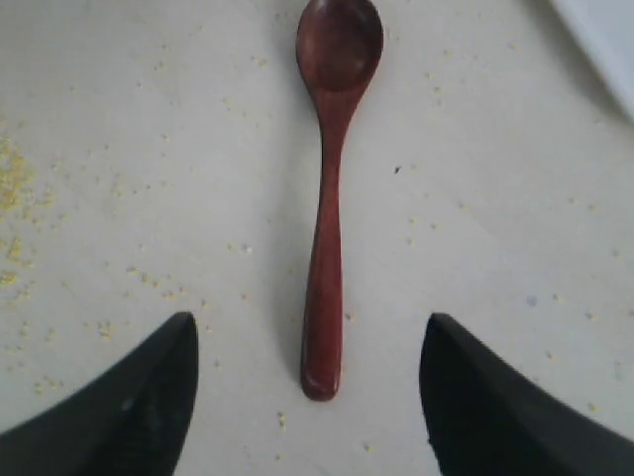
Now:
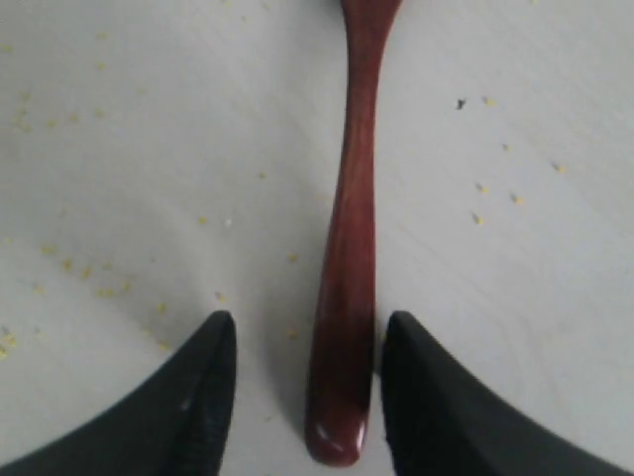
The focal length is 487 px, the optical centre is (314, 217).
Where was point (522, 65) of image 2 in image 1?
[435, 143]
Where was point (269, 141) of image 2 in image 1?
[273, 196]
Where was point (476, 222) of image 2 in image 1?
[409, 243]
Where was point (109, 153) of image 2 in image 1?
[171, 208]
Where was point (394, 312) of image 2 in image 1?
on the gripper
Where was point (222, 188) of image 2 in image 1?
[243, 227]
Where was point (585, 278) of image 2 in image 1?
[483, 277]
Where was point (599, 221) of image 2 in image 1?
[490, 240]
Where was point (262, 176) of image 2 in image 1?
[269, 218]
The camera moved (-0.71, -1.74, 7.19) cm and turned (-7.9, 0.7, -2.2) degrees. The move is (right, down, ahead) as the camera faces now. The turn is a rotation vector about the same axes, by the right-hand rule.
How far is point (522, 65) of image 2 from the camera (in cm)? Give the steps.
Match in image 1: (435, 143)
Lens distortion: small
Corrected for the turn = (435, 143) rotated by (7.9, -0.7, 2.2) degrees = (436, 78)
Disparity in x = 436 - 522 = -86 px
Pixels from centre = 436 - 314 = 122 px
Depth = (focal length * move right - pixels from centre * move ahead) / disparity = (487 * (-0.71) - 122 * 7.19) / (-86) = (-345.77 - 877.18) / (-86) = -1222.95 / (-86) = 14.2 cm
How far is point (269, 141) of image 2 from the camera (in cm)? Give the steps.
Match in image 1: (273, 196)
Lens distortion: small
Corrected for the turn = (273, 196) rotated by (7.9, -0.7, 2.2) degrees = (268, 126)
Disparity in y = 126 - 141 = -15 px
Pixels from centre = 126 - 217 = -91 px
Depth = (focal length * move down - pixels from centre * move ahead) / disparity = (487 * (-1.74) - (-91) * 7.19) / (-15) = (-847.38 - (-654.29)) / (-15) = -193.09 / (-15) = 12.9 cm
